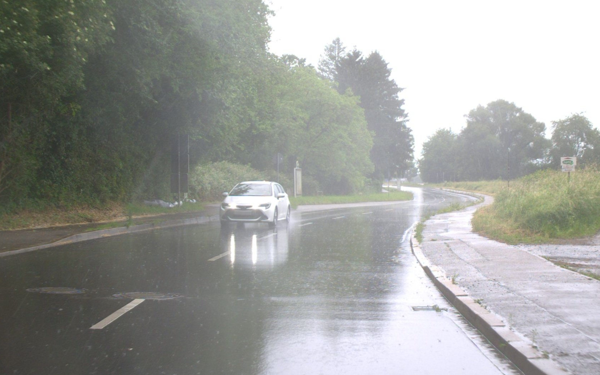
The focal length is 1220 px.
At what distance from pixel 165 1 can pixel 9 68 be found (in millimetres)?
8035

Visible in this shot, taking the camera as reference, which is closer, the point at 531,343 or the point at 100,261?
the point at 531,343

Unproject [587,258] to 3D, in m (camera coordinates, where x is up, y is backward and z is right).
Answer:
(-1.21, -21.14, 4.97)

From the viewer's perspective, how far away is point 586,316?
12.3 m

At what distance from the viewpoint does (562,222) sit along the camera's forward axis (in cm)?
2740

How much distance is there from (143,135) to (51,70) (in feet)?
49.0

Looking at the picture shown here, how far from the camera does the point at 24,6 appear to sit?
88.3ft

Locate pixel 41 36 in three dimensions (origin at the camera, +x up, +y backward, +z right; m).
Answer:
(3.33, -27.03, -5.72)

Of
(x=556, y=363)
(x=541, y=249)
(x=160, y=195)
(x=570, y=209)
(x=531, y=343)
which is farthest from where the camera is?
(x=160, y=195)

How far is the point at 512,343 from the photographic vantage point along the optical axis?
10.6 meters

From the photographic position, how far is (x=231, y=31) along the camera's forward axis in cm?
4150

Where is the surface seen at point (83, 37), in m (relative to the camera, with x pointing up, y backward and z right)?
(3.42, -28.04, -4.97)

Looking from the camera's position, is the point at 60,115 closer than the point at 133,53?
Yes

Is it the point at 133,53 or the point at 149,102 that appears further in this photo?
the point at 149,102

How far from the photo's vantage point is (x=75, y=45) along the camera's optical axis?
2785 centimetres

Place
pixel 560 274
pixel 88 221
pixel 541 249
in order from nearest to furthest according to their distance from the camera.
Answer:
pixel 560 274 < pixel 541 249 < pixel 88 221

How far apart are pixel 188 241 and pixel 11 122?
1960 cm

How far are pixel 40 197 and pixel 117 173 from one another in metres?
5.12

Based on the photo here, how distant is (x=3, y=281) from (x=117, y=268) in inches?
345

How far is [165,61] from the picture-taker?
36.4 meters

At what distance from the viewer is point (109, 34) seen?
29.3m

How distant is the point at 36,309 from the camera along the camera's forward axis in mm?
31017

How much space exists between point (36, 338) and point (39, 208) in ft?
11.5
